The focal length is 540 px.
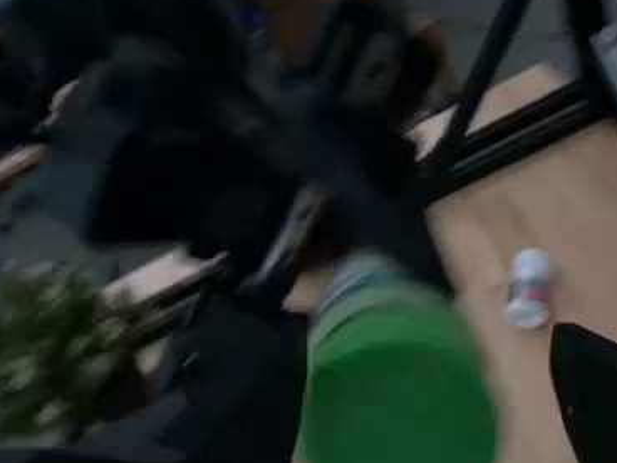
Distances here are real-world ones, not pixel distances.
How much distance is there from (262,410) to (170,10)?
210mm

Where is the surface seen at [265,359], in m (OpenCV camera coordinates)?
(-0.006, 0.020, 0.086)

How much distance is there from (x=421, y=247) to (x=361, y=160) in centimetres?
4.2

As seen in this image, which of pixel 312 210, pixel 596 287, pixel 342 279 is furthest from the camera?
pixel 596 287

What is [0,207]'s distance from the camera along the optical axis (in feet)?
14.103

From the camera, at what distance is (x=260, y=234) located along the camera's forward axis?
0.225 m

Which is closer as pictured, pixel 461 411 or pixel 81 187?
pixel 461 411

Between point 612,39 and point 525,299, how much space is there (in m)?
0.321

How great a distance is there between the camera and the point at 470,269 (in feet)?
1.823

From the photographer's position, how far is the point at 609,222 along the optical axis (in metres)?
0.503

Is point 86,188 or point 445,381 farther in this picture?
point 86,188

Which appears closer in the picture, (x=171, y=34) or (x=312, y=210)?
(x=312, y=210)

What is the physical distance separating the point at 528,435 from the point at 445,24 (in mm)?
3149

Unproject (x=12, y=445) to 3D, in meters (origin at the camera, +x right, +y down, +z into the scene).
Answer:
(-0.270, 0.198, 0.535)

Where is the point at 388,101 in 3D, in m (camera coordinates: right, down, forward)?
(0.033, -0.052, 0.218)

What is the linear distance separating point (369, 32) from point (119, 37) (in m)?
0.099

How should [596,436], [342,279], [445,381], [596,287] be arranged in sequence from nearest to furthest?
[596,436] < [445,381] < [342,279] < [596,287]

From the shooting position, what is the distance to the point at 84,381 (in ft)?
1.720

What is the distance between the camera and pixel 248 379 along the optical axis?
0.254ft

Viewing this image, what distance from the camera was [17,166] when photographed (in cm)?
225.7

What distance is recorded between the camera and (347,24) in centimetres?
19.6

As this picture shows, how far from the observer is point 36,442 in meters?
0.538

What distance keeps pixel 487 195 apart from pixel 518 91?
217mm
